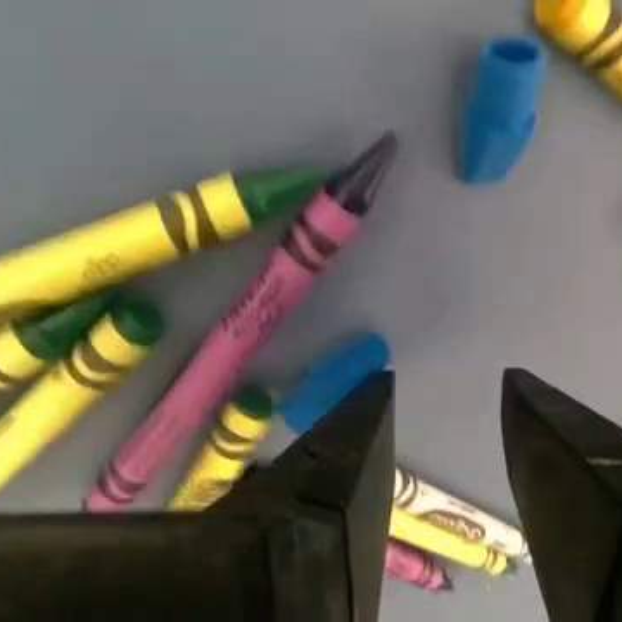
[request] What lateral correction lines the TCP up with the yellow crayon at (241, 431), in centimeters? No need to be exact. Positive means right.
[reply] -4
